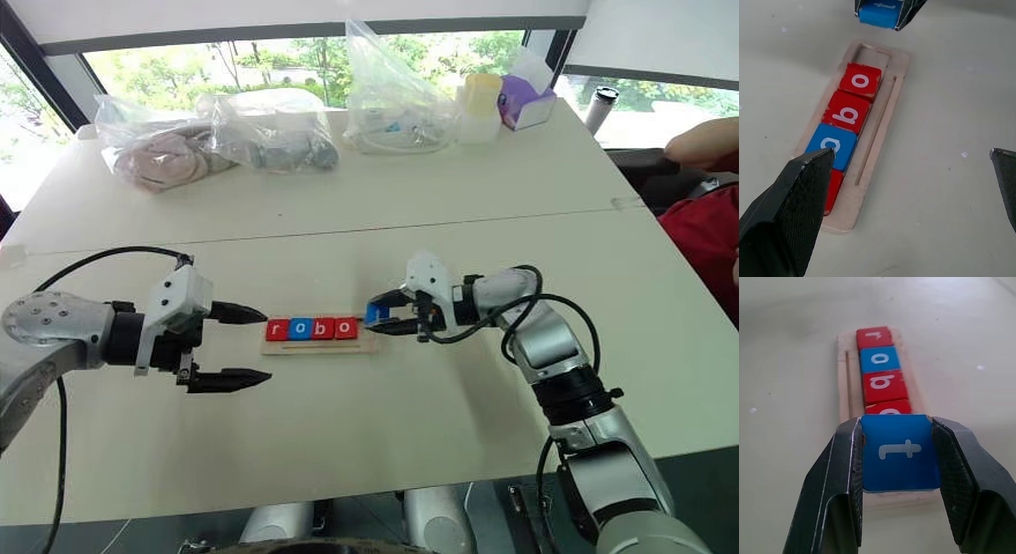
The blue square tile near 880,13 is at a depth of 168 millimetres.
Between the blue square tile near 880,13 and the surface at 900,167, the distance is 117 millimetres.
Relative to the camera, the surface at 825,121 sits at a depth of 179 millimetres.
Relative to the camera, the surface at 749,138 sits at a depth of 182 millimetres.
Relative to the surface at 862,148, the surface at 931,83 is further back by 35 millimetres.
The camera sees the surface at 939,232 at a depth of 157 millimetres.
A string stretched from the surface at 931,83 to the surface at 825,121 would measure 105 millimetres.
